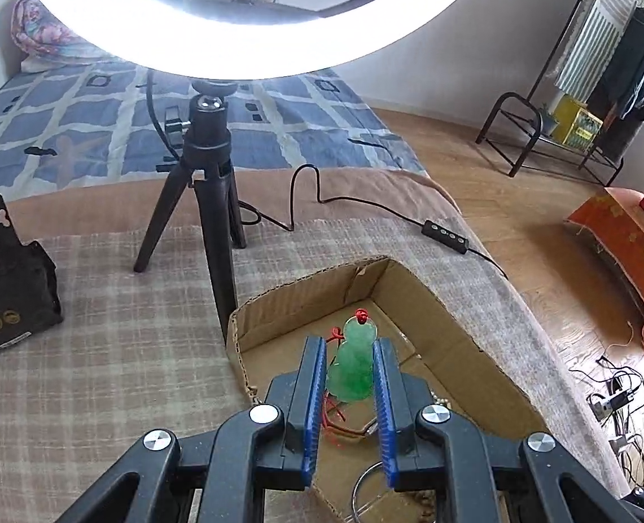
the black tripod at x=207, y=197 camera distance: 22 centimetres
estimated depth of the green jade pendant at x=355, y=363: 12 centimetres
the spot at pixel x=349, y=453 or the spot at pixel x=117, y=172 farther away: the spot at pixel x=117, y=172
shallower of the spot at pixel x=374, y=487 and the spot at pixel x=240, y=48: the spot at pixel x=240, y=48
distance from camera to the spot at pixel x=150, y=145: 48 centimetres
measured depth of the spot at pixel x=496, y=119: 184 centimetres
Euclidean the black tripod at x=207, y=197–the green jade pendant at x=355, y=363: 15 centimetres
